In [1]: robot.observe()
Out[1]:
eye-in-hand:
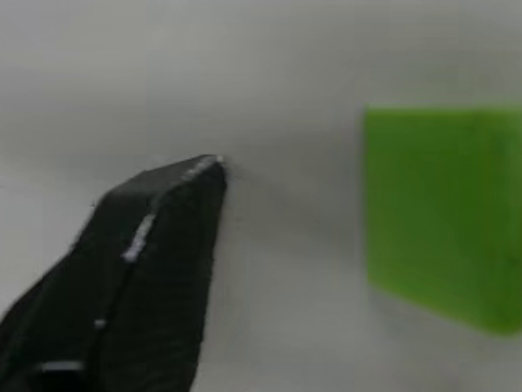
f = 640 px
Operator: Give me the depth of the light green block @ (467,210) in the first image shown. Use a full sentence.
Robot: The photo places the light green block @ (467,210) in the first image shown at a depth of 8.3 cm.
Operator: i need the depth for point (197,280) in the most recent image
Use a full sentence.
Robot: In camera coordinates, point (197,280) in the most recent image has a depth of 9.1 cm.
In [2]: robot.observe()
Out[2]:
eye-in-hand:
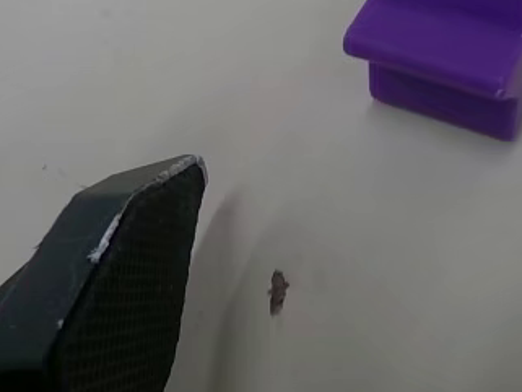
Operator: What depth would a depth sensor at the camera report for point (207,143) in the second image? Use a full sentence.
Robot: Point (207,143) in the second image lies at roughly 12.4 cm from the camera.
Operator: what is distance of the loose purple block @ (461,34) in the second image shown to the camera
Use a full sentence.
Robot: The distance between the lens and the loose purple block @ (461,34) in the second image shown is 9.6 cm.
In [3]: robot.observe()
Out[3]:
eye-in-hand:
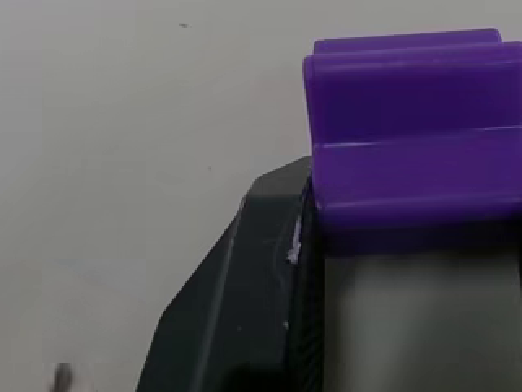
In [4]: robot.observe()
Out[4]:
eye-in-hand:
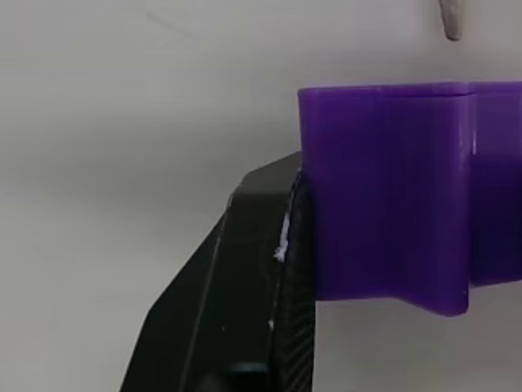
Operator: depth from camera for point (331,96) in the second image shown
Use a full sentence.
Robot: Point (331,96) in the second image shown appears at a camera distance of 12.3 cm.
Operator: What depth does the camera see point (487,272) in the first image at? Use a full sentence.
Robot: The distance between the camera and point (487,272) in the first image comes out to 8.3 cm.
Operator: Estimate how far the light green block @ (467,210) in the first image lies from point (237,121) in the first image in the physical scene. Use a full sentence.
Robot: Between point (237,121) in the first image and the light green block @ (467,210) in the first image, the distance is 4.0 cm.
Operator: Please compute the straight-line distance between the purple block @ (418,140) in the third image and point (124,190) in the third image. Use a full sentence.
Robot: Measured in 3D, the distance from the purple block @ (418,140) in the third image to point (124,190) in the third image is 5.1 cm.
